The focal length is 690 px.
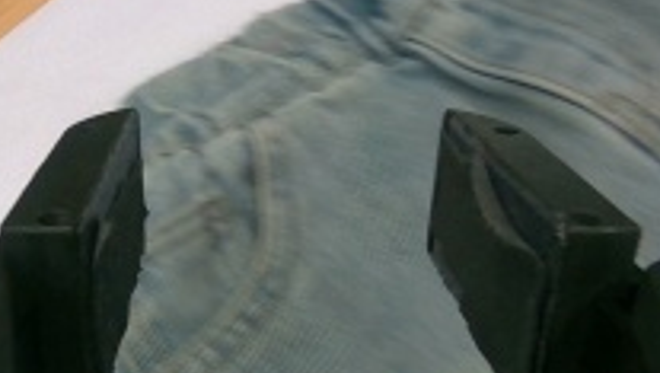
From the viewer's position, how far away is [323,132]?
0.257 metres

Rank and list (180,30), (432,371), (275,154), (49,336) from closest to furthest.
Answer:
(49,336)
(432,371)
(275,154)
(180,30)

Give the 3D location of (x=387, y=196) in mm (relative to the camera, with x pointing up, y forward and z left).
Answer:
(-3, 240, -19)

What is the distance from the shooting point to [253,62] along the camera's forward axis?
28.0cm

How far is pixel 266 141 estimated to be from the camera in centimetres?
25.8

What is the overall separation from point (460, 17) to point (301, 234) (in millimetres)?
110

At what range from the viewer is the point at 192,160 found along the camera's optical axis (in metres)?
0.258

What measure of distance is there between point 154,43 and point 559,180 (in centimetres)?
23.6

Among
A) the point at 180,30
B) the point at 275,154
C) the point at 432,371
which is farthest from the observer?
the point at 180,30

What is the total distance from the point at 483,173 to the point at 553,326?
0.024 metres

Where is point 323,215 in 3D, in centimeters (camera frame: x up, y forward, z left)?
(-1.0, 23.9, 0.3)

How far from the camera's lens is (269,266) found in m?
0.231

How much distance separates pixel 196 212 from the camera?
0.246m

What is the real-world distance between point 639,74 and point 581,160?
4.2cm

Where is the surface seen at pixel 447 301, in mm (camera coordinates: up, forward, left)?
(-35, 218, -35)

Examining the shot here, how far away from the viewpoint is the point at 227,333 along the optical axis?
0.722 ft

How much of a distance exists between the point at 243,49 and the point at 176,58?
0.029 m

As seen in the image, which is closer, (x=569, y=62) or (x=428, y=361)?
(x=428, y=361)

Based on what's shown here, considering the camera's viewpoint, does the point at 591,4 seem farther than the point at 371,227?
Yes

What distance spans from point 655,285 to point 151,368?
0.568ft

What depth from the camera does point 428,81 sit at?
26.3 cm

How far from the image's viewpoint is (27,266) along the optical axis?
74mm

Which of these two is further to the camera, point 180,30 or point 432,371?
point 180,30
